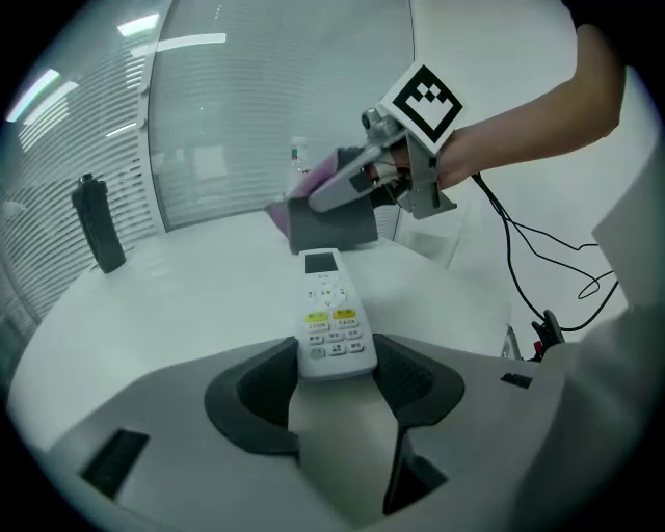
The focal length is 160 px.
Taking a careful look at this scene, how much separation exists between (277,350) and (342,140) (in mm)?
700

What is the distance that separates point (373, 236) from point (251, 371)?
0.666 feet

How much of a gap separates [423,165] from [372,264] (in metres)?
0.136

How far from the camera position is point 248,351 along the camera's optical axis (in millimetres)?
65

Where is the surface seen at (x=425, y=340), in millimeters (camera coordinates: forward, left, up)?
(114, -77, -64)

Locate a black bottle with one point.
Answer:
(96, 223)

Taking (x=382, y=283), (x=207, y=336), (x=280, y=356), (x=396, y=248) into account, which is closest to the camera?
(x=280, y=356)

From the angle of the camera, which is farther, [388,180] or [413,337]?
[388,180]

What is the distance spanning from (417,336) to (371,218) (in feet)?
0.503

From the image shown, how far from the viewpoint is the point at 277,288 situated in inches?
6.44

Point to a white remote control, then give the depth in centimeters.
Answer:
(335, 327), 9.5 centimeters

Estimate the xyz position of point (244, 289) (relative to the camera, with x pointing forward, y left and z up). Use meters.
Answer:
(0.158, 0.099, -0.027)

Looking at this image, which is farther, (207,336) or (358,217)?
(358,217)

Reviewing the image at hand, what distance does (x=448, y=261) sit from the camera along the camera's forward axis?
2.149ft

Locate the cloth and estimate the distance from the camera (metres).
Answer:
(331, 207), 0.174 metres

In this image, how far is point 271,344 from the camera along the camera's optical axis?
76mm

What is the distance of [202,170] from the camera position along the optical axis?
13.30 inches

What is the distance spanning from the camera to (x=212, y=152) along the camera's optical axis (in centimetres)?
32.9

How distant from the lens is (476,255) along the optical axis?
1.731 feet

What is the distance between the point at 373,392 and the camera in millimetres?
84
